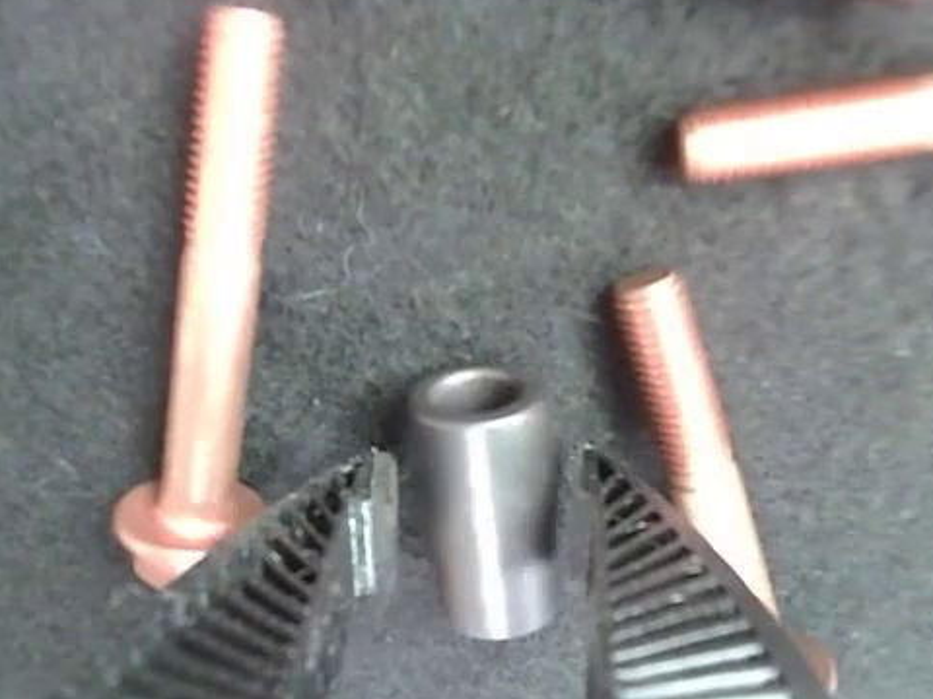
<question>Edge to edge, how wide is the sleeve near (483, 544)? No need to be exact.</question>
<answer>My estimate is 2cm.</answer>
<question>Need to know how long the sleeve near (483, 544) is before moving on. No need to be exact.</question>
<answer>Around 4cm, longest side.</answer>
